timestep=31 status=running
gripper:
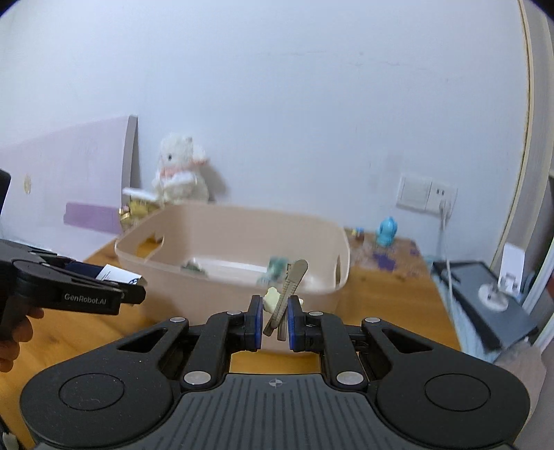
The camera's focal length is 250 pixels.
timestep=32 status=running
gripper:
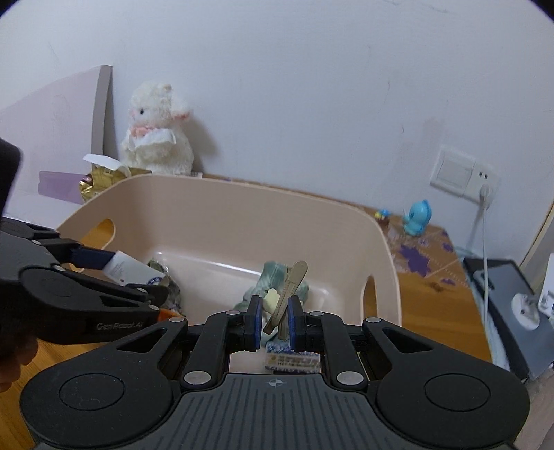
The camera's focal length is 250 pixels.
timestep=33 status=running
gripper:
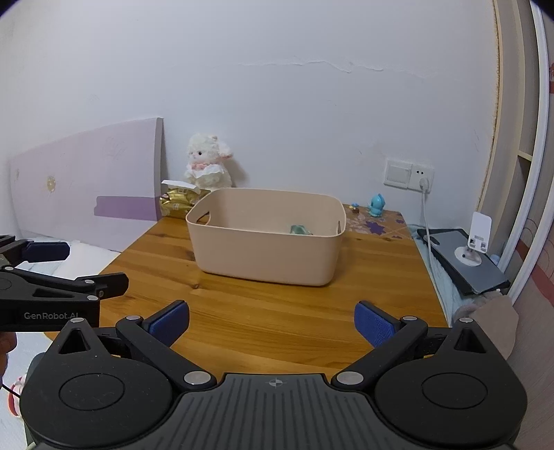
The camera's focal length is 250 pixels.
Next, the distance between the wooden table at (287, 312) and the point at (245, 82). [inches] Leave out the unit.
26.6
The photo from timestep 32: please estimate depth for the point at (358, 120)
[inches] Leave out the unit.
16.6
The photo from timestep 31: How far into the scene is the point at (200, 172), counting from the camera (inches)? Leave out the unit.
27.1
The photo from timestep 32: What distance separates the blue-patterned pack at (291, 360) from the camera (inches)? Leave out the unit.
7.6
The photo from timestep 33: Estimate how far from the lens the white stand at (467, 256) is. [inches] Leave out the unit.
23.9
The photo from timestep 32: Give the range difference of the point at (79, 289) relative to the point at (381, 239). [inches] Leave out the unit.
-4.4
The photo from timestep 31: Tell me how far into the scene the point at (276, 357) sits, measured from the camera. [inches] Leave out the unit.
11.7
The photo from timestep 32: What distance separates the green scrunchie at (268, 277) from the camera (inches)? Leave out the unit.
10.6
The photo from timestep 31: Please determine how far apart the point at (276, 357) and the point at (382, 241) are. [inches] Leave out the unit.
16.2
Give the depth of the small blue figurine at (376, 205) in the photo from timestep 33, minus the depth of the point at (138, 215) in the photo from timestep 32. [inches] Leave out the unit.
17.1
